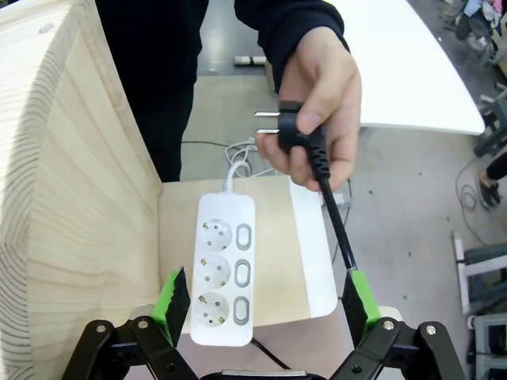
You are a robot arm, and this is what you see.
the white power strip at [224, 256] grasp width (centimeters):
6.6
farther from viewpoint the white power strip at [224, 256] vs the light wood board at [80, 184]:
white power strip
